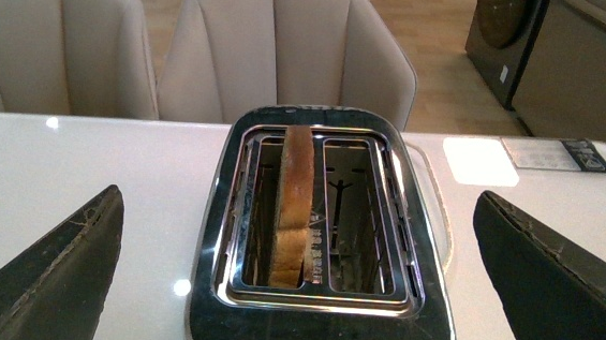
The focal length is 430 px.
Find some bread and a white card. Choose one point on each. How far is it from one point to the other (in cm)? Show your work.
Bread: pixel (294, 203), depth ≈ 26.4 cm
White card: pixel (477, 162), depth ≈ 63.0 cm
Gap across the image ≈ 30.1 cm
Depth gap = 63.0 − 26.4 = 36.6 cm
Total distance = √(gap across the image² + depth gap²) = √(30.1² + 36.6²) = 47.4 cm
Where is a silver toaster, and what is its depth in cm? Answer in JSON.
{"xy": [320, 232], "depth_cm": 28.1}
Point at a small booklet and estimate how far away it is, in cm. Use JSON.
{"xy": [555, 156], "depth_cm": 63.6}
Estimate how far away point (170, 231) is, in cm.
53.1
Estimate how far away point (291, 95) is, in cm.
91.2
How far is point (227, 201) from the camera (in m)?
0.311
